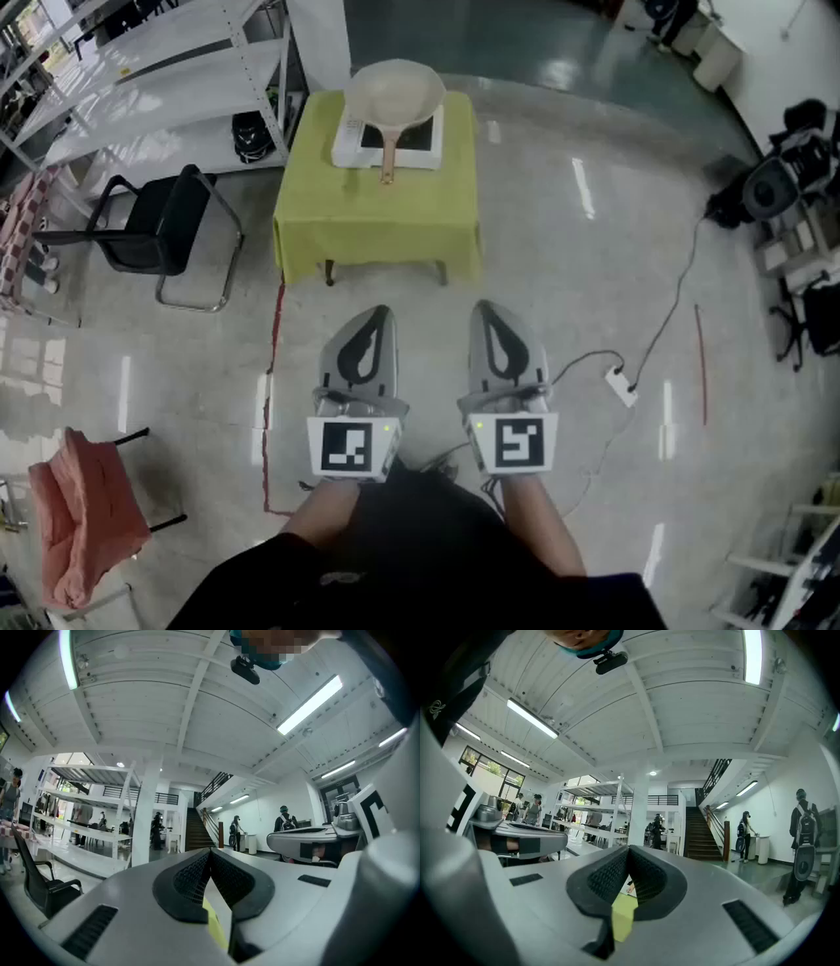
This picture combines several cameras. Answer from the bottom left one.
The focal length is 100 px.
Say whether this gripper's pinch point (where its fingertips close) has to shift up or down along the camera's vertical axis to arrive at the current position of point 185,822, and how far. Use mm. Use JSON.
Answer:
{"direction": "down", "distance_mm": 756}

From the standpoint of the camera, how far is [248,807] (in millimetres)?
4099

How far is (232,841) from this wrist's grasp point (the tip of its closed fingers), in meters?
3.639

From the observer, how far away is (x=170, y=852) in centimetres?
335.5

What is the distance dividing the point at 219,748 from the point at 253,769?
1.160m

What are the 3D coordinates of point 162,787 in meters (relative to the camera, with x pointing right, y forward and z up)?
(-3.536, 7.201, 0.953)

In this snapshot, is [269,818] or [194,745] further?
[269,818]

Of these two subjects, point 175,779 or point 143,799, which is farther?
point 175,779

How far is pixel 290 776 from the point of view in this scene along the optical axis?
2.585 m

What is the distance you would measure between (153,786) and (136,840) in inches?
35.51

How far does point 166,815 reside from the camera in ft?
21.399

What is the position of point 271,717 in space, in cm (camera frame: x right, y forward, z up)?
(102.2, 119.4, 135.0)

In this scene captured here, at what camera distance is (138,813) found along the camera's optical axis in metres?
1.325

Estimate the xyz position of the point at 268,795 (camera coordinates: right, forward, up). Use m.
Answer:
(2.158, 3.280, 0.139)

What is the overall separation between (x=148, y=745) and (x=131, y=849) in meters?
1.928

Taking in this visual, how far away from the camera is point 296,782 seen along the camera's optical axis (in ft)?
7.838

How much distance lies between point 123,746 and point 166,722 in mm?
1050

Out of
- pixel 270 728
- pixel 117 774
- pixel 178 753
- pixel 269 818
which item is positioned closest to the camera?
pixel 117 774

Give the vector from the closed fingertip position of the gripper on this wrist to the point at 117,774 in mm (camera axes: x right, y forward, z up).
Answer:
(-1321, 998, 412)

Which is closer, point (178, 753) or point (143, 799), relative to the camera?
point (143, 799)

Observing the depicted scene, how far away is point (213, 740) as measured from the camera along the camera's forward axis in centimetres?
181.2

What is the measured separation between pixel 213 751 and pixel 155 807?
5.985 m

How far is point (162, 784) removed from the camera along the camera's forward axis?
23.694 ft

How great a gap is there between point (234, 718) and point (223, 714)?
193mm

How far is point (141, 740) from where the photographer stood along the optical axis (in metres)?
1.667

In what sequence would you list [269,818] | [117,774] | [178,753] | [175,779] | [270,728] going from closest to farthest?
[117,774]
[270,728]
[178,753]
[269,818]
[175,779]

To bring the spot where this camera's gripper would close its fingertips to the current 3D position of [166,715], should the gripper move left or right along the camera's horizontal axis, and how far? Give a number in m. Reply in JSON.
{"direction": "left", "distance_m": 0.699}
